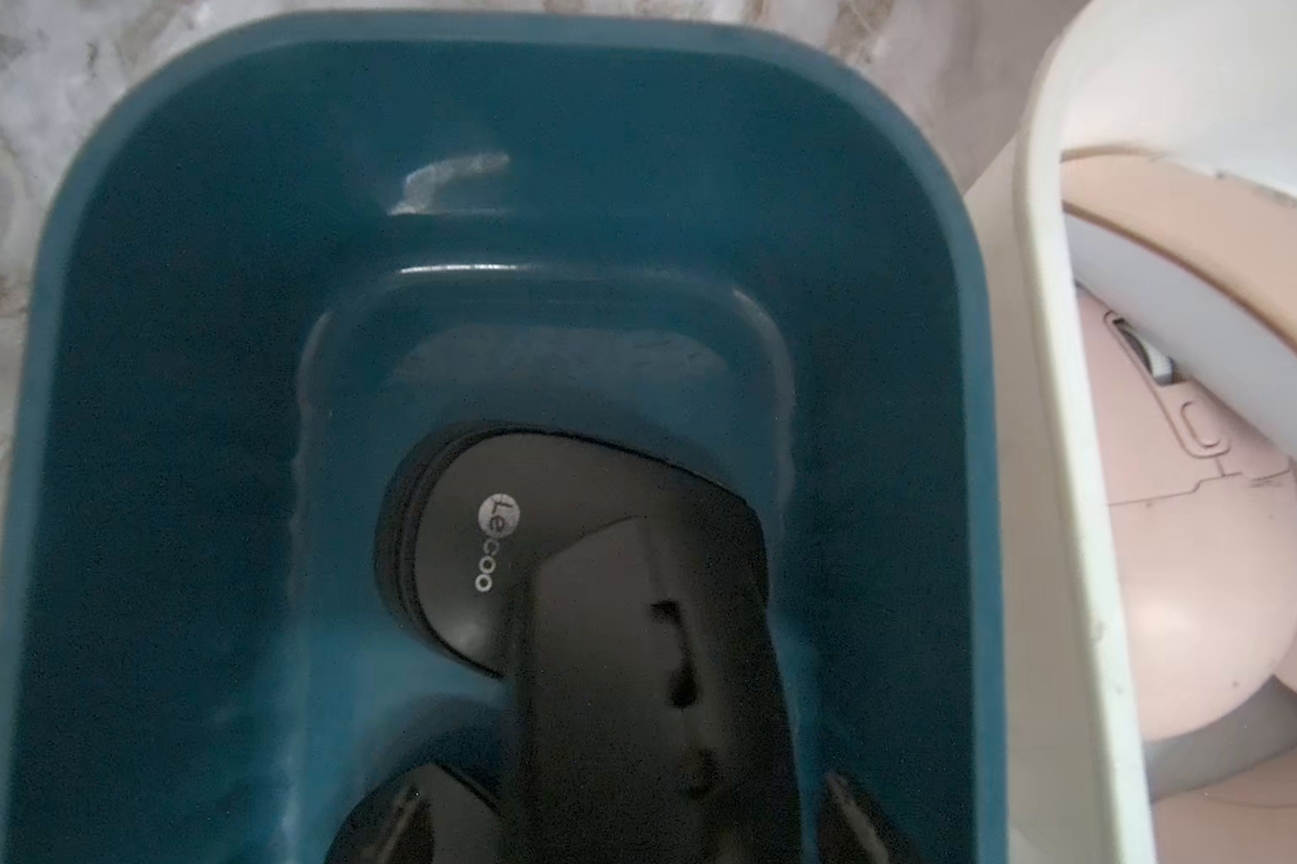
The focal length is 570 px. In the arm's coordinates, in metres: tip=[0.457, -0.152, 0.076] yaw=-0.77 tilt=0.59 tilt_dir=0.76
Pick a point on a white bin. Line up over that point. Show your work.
White bin: at (1260, 70)
Going straight down, the gripper lands at: (613, 811)
Offset right in the image: about 0.139 m
Offset up in the image: about 0.134 m
Image right, in the arm's axes = (cos(yaw), sin(yaw)) = (cos(-0.77), sin(-0.77)) = (0.718, -0.696)
Image up, in the arm's axes = (-sin(yaw), cos(yaw)) = (0.696, 0.718)
Move = offset right * image right + offset up * image up = 0.139 * (0.718, -0.696) + 0.134 * (0.696, 0.718) = (0.193, -0.001) m
Goal = tip + move = (0.457, -0.152) + (0.193, -0.001) = (0.650, -0.153) m
Distance to move = sqrt(0.193^2 + (-0.001)^2) = 0.193 m
Lined up to begin with (within 0.02 m)? 0.193 >= 0.02, so no
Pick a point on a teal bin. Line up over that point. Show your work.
Teal bin: at (394, 225)
Going straight down, the gripper lands at: (613, 811)
Offset right in the image: about -0.052 m
Offset up in the image: about 0.117 m
Image right, in the arm's axes = (cos(yaw), sin(yaw)) = (cos(-0.77), sin(-0.77)) = (0.718, -0.696)
Image up, in the arm's axes = (-sin(yaw), cos(yaw)) = (0.696, 0.718)
Move = offset right * image right + offset up * image up = -0.052 * (0.718, -0.696) + 0.117 * (0.696, 0.718) = (0.044, 0.120) m
Goal = tip + move = (0.457, -0.152) + (0.044, 0.120) = (0.501, -0.032) m
Distance to move = sqrt(0.044^2 + 0.120^2) = 0.128 m
Lined up to begin with (within 0.02 m)? 0.128 >= 0.02, so no
